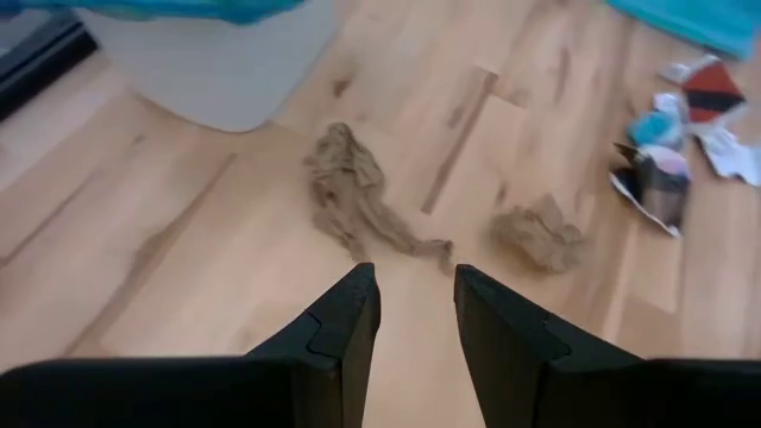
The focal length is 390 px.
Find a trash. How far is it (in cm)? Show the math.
Position in the image: (532, 230)
Endpoints: (515, 207), (566, 270)
Apparent size = √((566 − 515)² + (270 − 207)²) = 81 px
Physical size ≈ 6.9 cm
Depth = focal length × physical size / apparent size = 390 × 6.9 / 81 = 33.2 cm
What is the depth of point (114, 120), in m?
0.336
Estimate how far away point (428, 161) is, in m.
0.361
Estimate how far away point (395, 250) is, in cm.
31.9
